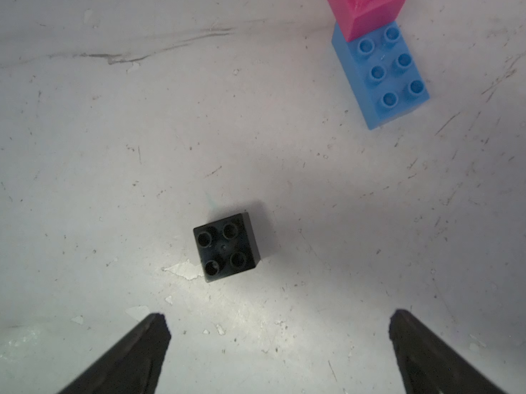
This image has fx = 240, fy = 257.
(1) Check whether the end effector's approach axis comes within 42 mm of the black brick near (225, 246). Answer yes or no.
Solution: Yes.
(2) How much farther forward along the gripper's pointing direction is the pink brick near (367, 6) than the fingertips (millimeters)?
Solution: Roughly 90 mm.
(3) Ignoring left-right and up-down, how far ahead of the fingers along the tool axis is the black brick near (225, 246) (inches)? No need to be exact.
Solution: That'd be 2 in.
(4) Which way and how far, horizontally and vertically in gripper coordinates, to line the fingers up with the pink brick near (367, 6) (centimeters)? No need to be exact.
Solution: Shift 5 cm right and 11 cm up.
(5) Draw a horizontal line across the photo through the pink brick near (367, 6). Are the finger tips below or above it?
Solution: In the photo, the finger tips are below the pink brick near (367, 6).
